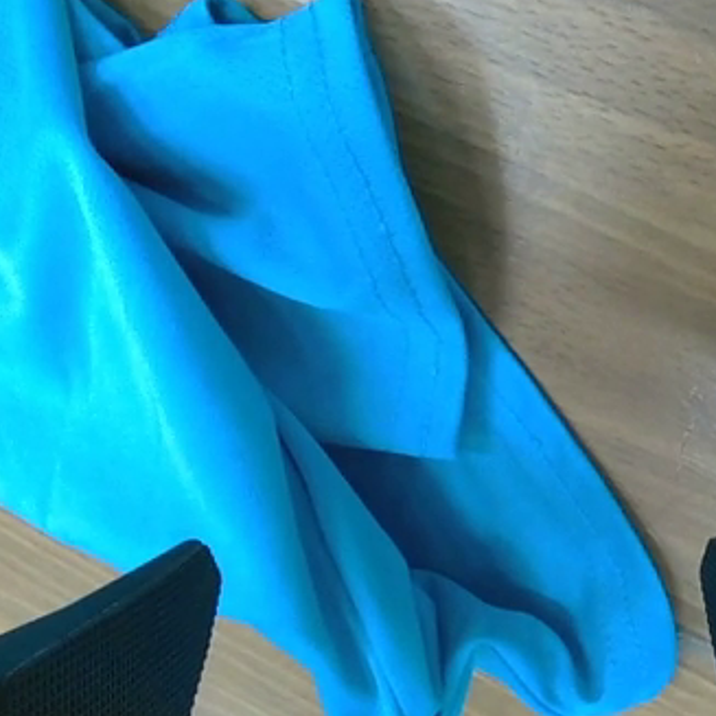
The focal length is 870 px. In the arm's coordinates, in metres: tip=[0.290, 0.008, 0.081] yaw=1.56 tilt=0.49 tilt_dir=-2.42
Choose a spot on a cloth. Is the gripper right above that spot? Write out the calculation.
Cloth: pixel (114, 274)
Where the gripper would land: (552, 404)
Offset right in the image ≈ -0.084 m
Offset up in the image ≈ 0.034 m
Image right, in the arm's axes = (cos(yaw), sin(yaw)) = (cos(1.56), sin(1.56)) = (0.011, 1.000)
Image up, in the arm's axes = (-sin(yaw), cos(yaw)) = (-1.000, 0.011)
Move = offset right * image right + offset up * image up = -0.084 * (0.011, 1.000) + 0.034 * (-1.000, 0.011) = (-0.035, -0.084) m
Target = tip + move = (0.290, 0.008) + (-0.035, -0.084) = (0.255, -0.076) m
Length of the move = sqrt((-0.035)^2 + (-0.084)^2) = 0.091 m
Lined up (within 0.02 m)? 0.091 >= 0.02, so no
